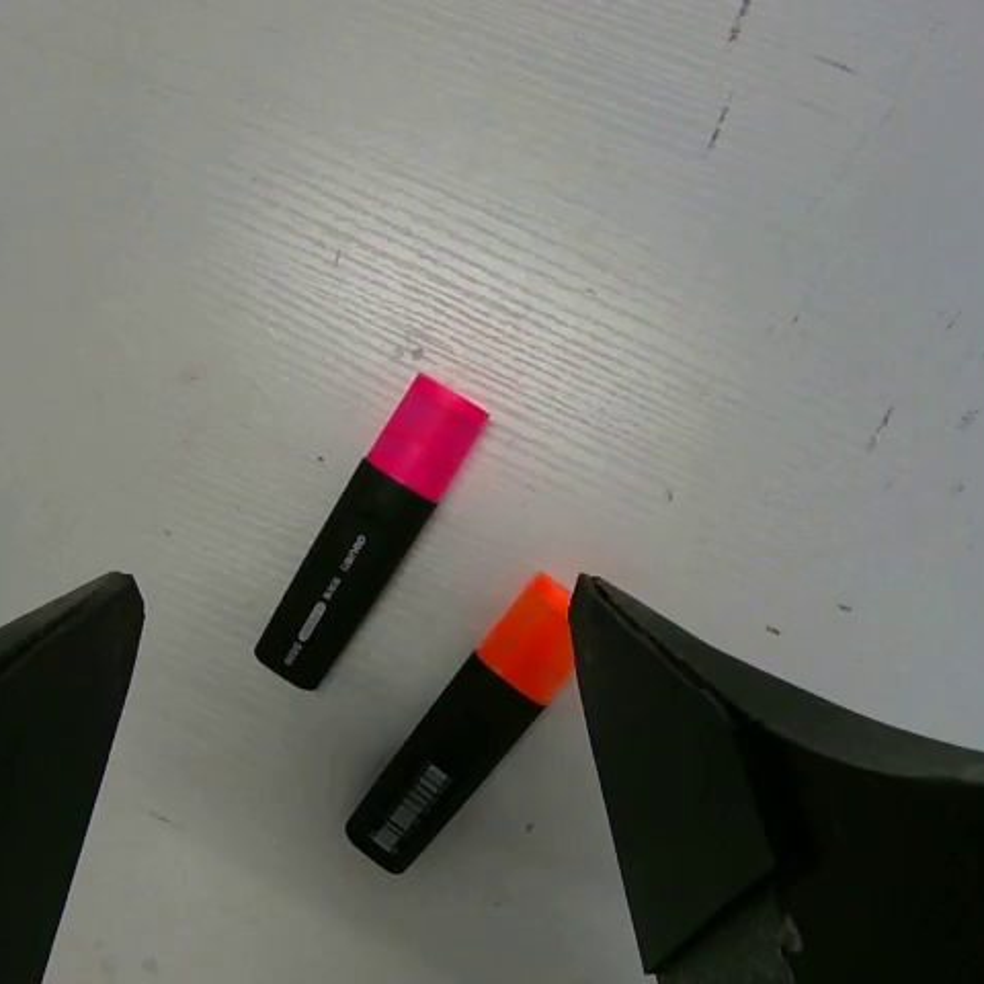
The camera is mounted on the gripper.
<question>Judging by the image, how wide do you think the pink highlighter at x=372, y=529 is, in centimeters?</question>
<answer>Roughly 2.6 centimeters.</answer>
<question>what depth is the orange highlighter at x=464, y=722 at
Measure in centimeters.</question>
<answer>Close to 24.4 centimeters.</answer>
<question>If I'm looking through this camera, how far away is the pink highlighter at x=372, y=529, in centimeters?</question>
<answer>That's 24.6 centimeters.</answer>
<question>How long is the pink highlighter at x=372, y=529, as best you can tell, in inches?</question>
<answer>4.1 inches or so.</answer>
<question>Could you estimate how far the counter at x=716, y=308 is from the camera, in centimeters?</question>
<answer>Maybe 24.5 centimeters.</answer>
